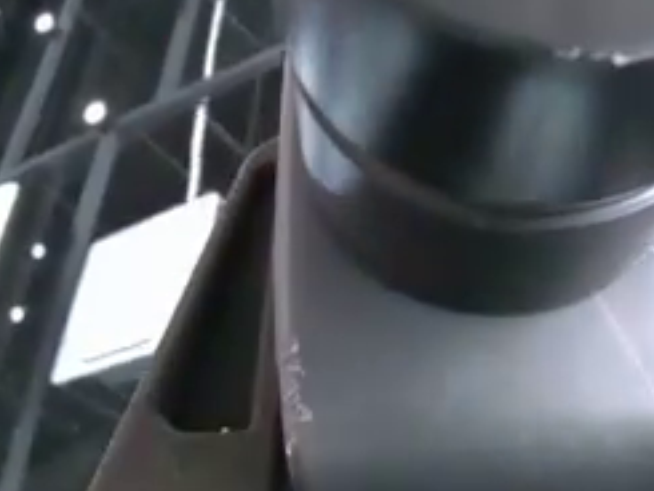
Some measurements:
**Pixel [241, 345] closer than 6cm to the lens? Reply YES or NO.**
NO

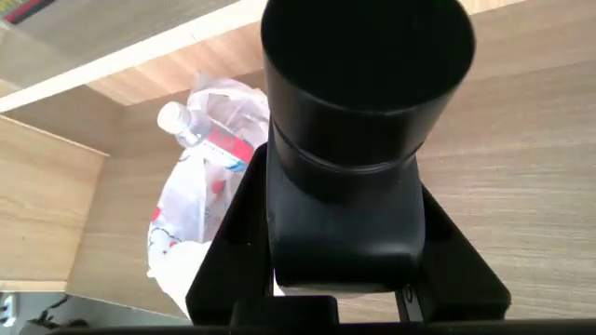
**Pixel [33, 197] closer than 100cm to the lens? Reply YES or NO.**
YES

